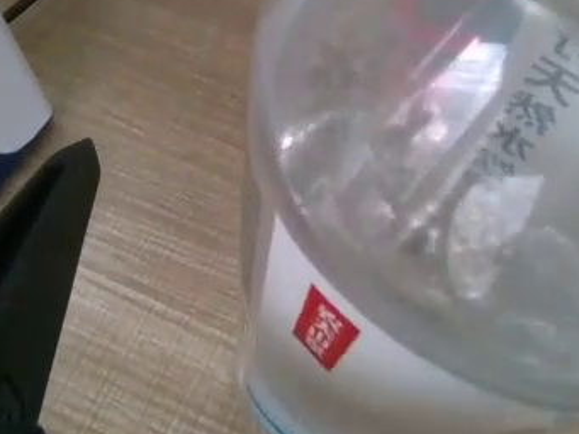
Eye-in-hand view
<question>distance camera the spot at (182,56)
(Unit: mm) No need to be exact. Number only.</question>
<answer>239</answer>
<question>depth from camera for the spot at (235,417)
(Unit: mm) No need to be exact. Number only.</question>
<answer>179</answer>
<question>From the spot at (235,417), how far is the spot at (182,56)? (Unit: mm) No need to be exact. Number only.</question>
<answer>150</answer>
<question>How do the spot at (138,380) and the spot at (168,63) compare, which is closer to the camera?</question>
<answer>spot at (138,380)</answer>
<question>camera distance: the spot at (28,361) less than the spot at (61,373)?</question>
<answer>Yes.</answer>
